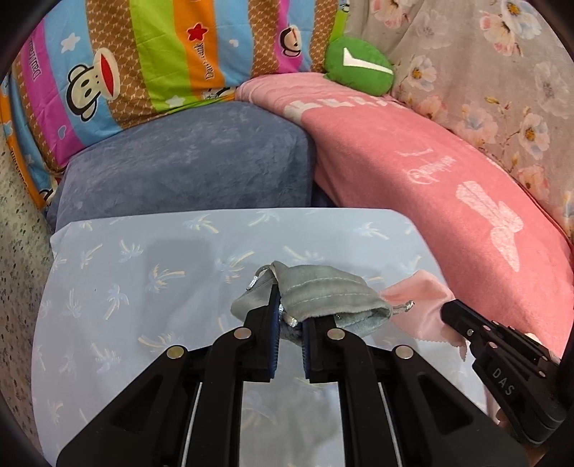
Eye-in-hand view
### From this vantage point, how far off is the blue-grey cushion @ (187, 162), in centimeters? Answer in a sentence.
In this image, the depth of the blue-grey cushion @ (187, 162) is roughly 42.4cm.

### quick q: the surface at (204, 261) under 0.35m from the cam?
yes

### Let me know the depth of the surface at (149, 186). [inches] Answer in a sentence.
The distance from the camera to the surface at (149, 186) is 14.7in.

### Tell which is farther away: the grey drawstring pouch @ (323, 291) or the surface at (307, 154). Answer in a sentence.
Comparing how far the grey drawstring pouch @ (323, 291) and the surface at (307, 154) are from the camera, the farther is the surface at (307, 154).

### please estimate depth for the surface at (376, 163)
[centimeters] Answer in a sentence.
Looking through the camera, the surface at (376, 163) is about 42.3cm away.

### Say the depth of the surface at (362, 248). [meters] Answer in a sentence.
In this image, the depth of the surface at (362, 248) is roughly 0.305m.

